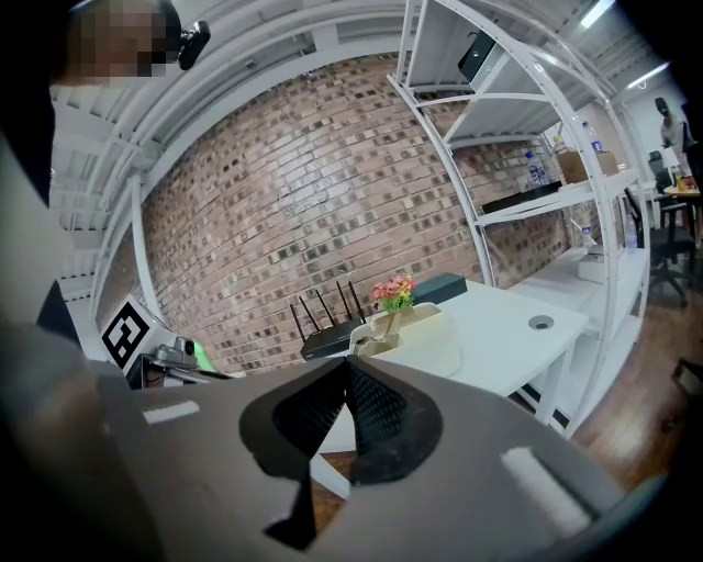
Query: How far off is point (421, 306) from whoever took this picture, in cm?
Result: 37.3 centimetres
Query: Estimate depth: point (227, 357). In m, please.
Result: 0.925 metres
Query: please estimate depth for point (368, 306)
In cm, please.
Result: 79.2 centimetres
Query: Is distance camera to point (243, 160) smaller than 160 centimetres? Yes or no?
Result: yes
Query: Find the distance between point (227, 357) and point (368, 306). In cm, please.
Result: 101.7 centimetres
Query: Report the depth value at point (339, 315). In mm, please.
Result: 810 millimetres
